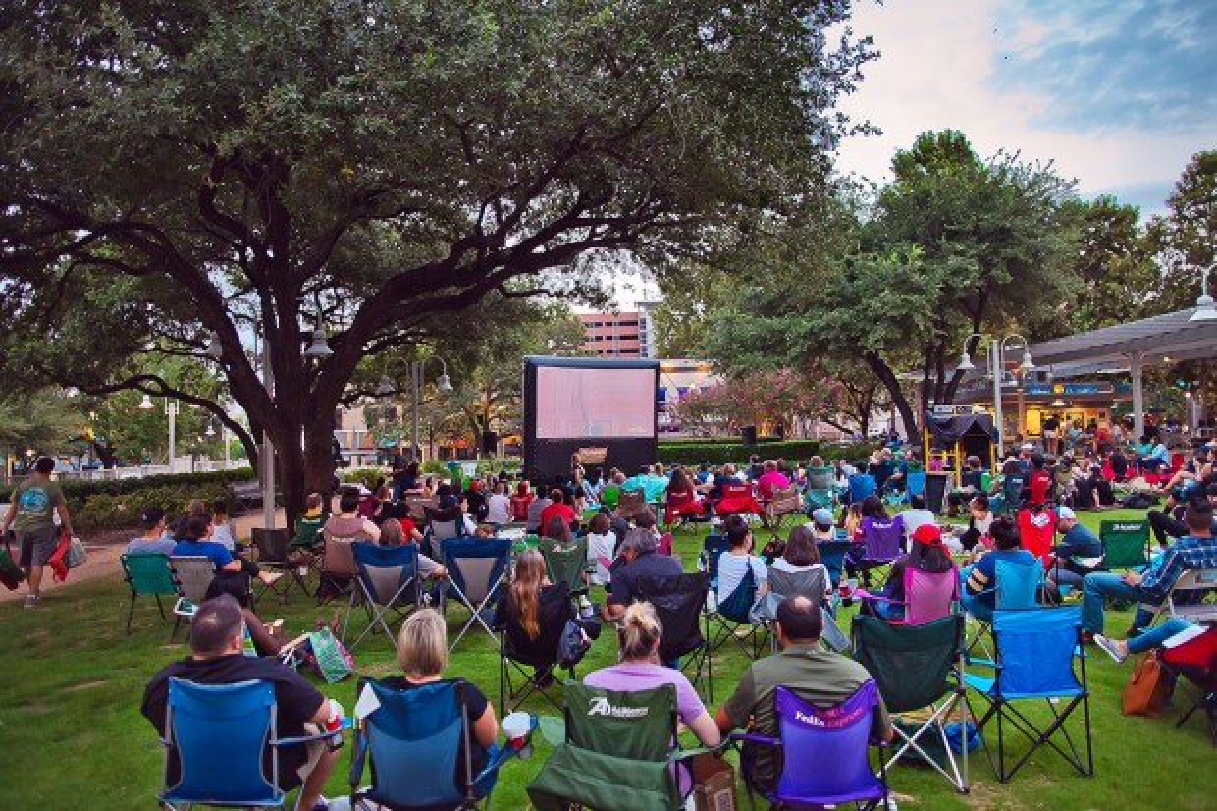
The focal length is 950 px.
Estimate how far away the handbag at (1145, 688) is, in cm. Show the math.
Edge pixels: (1148, 653), (1148, 716)
Actual size ≈ 37.0 cm
Size in the image = 716 − 653 = 63 px
Depth = focal length × actual size ÷ size in the image = 950 × 37.0 ÷ 63 = 557.9 cm
